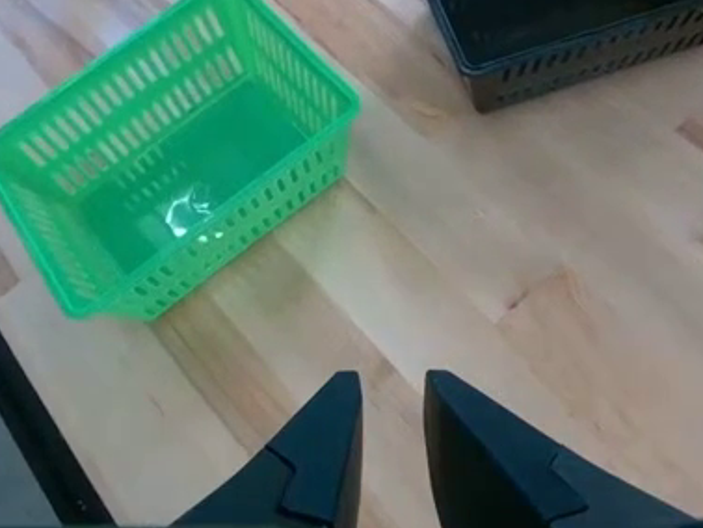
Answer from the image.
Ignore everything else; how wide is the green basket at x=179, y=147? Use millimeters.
149 millimeters
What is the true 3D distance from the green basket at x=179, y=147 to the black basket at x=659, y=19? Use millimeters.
243 millimeters
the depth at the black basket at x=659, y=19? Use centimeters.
26.4 centimeters
